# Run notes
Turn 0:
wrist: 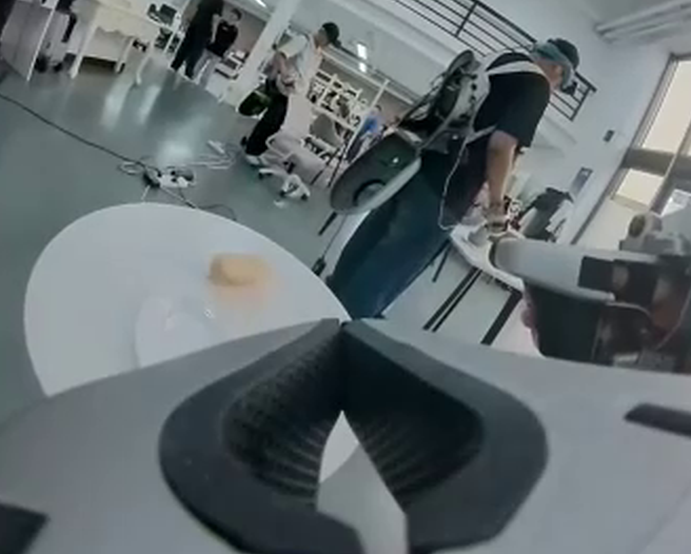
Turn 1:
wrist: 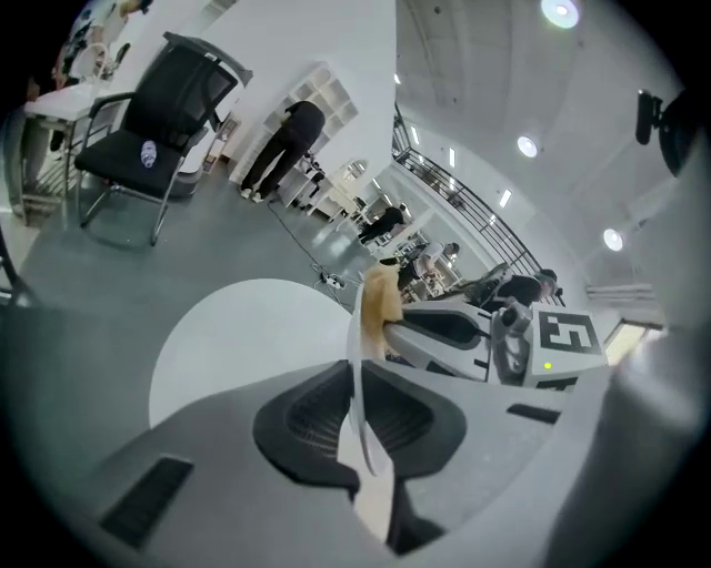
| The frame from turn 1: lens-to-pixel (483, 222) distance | 4.2 meters |
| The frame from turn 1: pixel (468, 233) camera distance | 4.0 meters |
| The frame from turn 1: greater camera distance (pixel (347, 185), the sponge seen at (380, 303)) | Pixel (347, 185) |
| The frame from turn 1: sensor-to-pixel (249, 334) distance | 0.2 meters |
